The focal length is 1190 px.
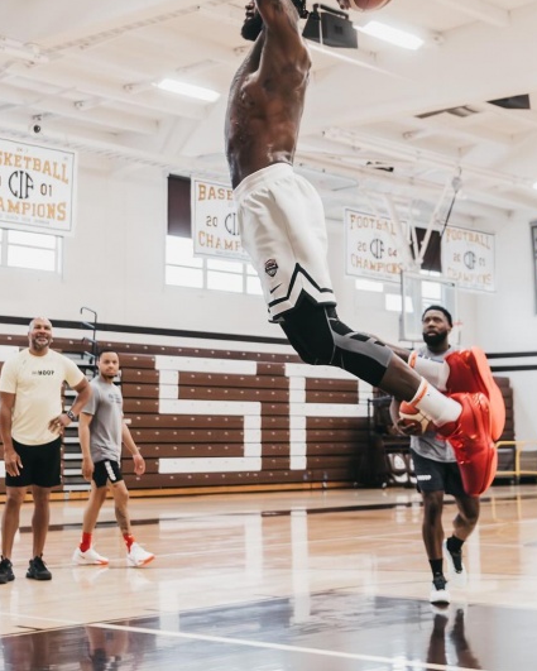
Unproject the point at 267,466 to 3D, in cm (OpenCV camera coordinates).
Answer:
(-3, 243, 2235)

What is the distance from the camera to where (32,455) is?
8.52m

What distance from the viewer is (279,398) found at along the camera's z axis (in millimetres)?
22717

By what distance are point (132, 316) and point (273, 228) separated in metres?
15.9

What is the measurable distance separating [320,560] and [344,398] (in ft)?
45.7

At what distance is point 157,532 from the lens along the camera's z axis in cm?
1305

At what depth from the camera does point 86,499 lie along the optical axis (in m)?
19.0

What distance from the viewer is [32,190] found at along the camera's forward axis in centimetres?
1563

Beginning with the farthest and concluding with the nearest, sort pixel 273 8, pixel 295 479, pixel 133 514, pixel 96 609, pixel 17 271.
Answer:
pixel 295 479
pixel 17 271
pixel 133 514
pixel 96 609
pixel 273 8

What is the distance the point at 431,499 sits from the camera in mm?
7624

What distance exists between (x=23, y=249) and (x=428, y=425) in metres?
14.5

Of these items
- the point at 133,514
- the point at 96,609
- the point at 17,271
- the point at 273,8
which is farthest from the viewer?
the point at 17,271

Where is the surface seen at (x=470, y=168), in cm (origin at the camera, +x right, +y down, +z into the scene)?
(359, -296, 2098)

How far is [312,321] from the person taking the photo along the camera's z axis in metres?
5.01

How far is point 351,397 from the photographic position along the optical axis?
950 inches

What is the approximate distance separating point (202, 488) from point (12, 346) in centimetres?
457

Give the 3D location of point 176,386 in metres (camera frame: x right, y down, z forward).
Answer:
(-1.61, 0.87, 20.89)

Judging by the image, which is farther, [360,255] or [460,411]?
[360,255]

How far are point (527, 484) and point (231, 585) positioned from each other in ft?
60.1

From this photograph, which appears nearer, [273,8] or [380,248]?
[273,8]

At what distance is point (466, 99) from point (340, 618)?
9893 mm

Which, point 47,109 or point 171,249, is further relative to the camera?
point 171,249

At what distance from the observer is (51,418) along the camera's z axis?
8.62 metres
